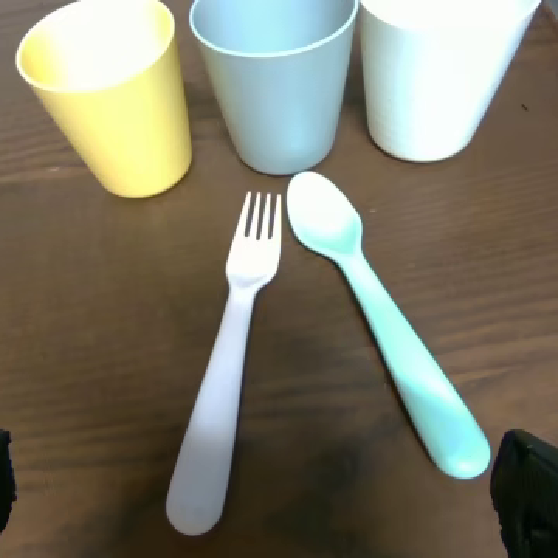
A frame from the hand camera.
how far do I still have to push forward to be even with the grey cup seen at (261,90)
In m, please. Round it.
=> 0.17
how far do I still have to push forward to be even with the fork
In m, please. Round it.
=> 0.07
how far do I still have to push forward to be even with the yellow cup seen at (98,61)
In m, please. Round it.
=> 0.22
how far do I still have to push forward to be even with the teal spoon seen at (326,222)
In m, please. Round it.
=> 0.17
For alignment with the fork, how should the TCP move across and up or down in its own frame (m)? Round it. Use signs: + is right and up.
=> [-0.02, -0.09]
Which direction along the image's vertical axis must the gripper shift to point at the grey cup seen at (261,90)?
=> up
